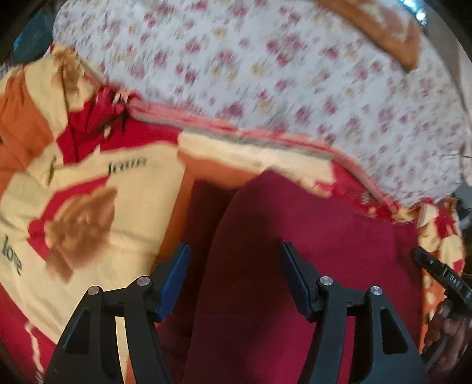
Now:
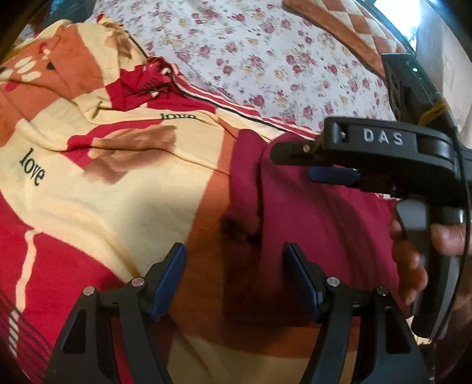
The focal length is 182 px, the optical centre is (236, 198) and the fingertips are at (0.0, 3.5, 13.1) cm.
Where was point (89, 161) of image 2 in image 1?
[47, 251]
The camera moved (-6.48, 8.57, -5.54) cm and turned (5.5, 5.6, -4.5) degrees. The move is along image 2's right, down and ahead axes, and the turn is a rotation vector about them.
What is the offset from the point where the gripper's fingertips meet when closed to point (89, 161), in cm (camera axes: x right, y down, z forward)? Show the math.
Same point in image 1: (47, 251)
Lens distortion: too large to triangulate
Depth: about 13.5 cm
Right of the camera: about -14.7 cm
Down from the camera: about -3.7 cm
Offset = (right, down, depth) - fingertips = (-14.7, -3.7, 13.5) - (0.0, 3.5, 13.1) = (-14.7, -7.2, 0.4) cm
If I closed now, would that point be between the fingertips? no
